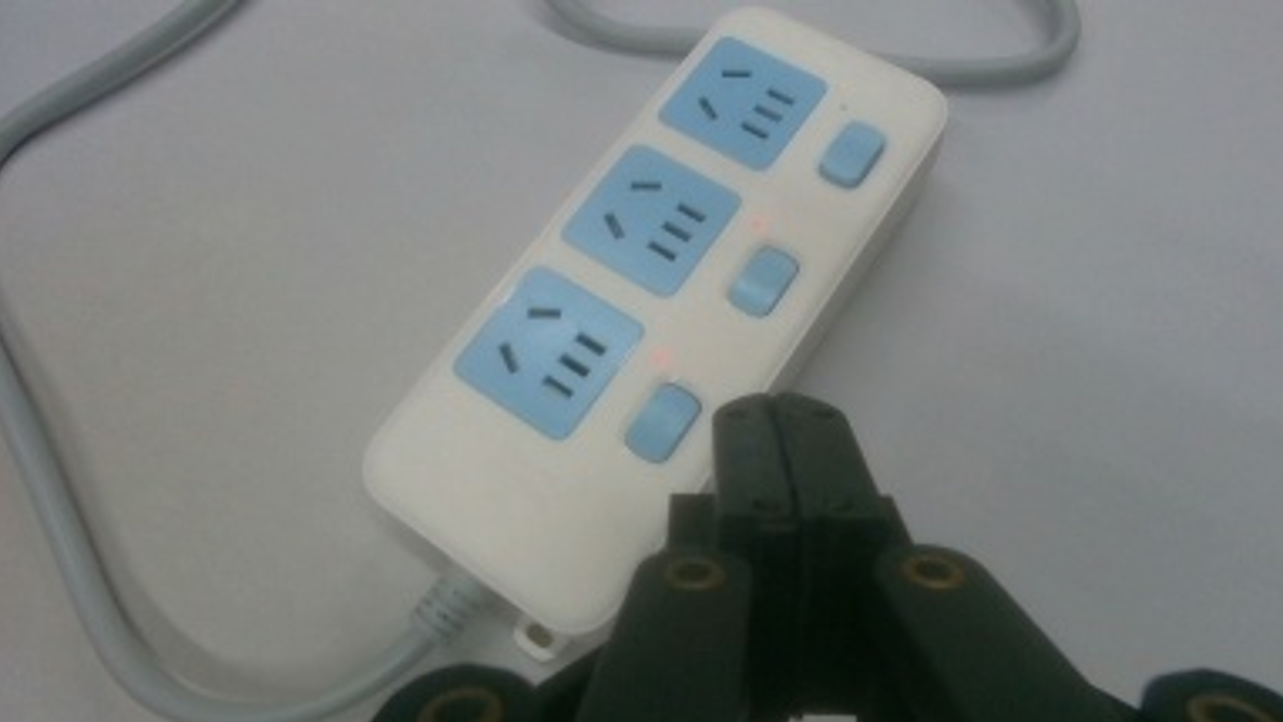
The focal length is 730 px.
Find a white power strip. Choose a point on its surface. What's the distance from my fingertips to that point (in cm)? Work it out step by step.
Where the fingertips would meet: at (765, 445), depth ≈ 11.2 cm
White power strip: at (666, 300), depth ≈ 17.4 cm
Forward = object depth − fingertip depth = 17.4 − 11.2 = 6.2 cm
Right of the fingertips ≈ -1.8 cm
Down from the fingertips ≈ -3.1 cm
Total distance = √(forward² + right² + down²) = √(6.2² + (-1.8)² + (-3.1)²) = 7.2 cm
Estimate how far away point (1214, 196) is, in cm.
20.9
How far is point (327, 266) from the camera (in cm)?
21.6
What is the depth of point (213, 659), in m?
0.181
